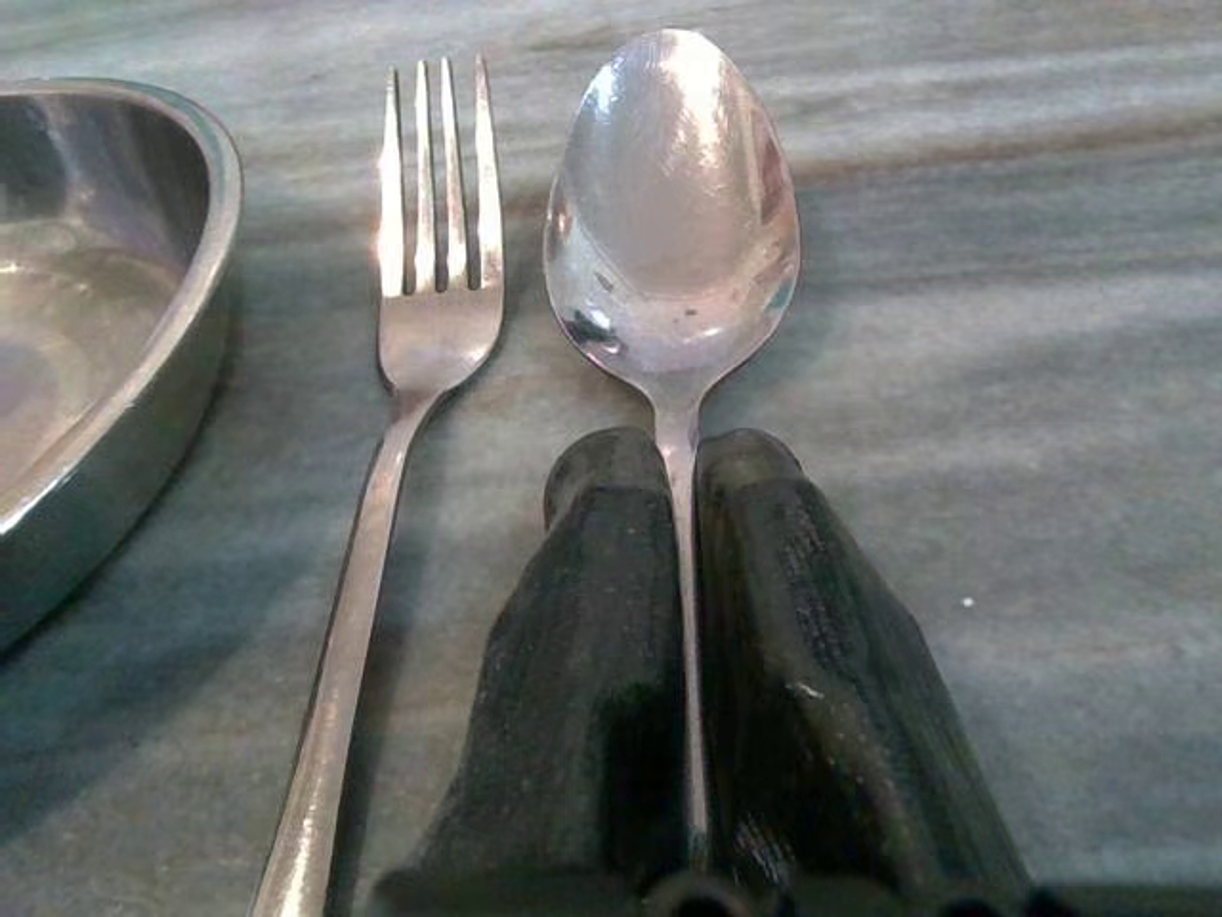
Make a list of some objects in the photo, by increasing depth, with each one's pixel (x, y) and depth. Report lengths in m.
1. silver metal fork: [432, 341], 0.133 m
2. stainless steel bowl: [121, 203], 0.152 m

